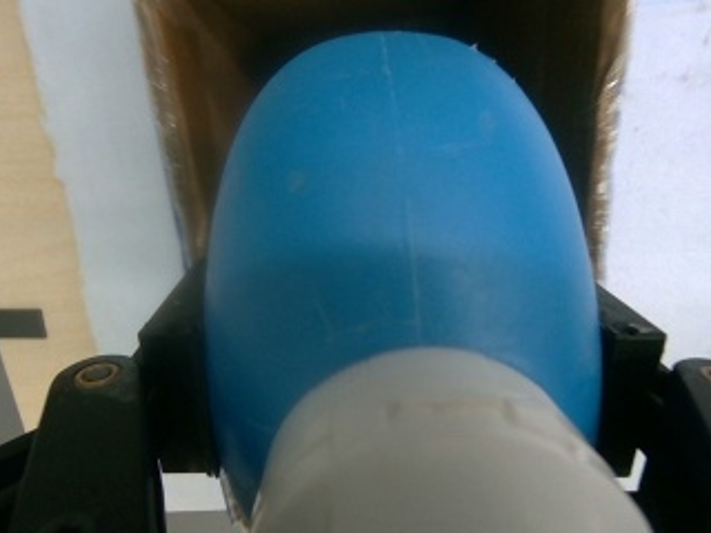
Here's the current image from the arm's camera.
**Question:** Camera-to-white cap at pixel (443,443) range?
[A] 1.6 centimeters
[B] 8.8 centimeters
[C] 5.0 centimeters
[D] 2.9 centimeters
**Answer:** C

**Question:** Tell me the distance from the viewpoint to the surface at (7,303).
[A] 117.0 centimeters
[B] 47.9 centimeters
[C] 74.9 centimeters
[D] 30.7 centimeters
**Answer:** D

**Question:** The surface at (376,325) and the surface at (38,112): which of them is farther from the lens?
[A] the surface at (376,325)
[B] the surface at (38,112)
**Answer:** B

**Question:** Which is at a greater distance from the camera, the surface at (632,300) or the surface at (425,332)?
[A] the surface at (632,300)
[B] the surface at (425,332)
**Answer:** A

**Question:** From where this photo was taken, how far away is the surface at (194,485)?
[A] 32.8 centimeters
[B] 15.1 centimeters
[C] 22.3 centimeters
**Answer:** A

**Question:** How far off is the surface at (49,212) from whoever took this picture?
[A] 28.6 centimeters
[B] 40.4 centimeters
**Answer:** A

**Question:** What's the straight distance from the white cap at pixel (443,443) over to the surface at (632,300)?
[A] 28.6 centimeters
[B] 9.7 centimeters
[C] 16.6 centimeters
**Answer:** A

